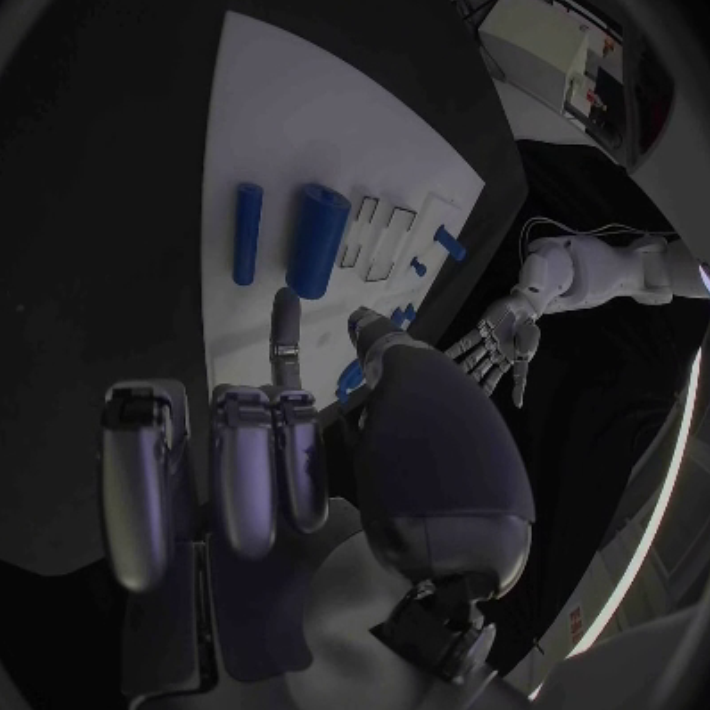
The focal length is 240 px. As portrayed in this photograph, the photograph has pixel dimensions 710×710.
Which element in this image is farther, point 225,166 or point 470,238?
point 470,238

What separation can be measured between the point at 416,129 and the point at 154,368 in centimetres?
23.7

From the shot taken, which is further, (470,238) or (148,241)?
(470,238)

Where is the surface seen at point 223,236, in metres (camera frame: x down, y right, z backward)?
(-0.051, -0.068, -0.109)

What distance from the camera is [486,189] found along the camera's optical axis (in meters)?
0.321

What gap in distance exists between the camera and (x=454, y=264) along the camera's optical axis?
0.432m

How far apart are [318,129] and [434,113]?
0.374 ft

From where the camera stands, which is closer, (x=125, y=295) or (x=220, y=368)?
(x=125, y=295)

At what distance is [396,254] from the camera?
0.234 meters

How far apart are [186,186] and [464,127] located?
253 millimetres

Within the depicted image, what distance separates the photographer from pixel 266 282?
0.152m

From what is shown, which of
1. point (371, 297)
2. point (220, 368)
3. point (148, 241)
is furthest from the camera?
point (371, 297)

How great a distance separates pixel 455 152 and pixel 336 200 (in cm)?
18.1

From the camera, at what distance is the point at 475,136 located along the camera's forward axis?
0.216 m

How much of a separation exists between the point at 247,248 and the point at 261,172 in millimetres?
33

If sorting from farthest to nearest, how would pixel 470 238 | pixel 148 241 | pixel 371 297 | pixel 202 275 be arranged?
pixel 470 238
pixel 371 297
pixel 202 275
pixel 148 241

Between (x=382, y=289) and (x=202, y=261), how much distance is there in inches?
8.20

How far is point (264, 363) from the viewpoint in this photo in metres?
0.203

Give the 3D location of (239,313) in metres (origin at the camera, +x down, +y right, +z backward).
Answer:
(-0.023, -0.078, -0.150)

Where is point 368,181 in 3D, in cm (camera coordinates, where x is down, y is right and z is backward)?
(-10.0, 1.1, -15.6)

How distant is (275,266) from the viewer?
0.486 feet

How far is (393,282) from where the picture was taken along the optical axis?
29.4 cm

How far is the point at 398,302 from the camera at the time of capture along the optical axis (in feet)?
1.129
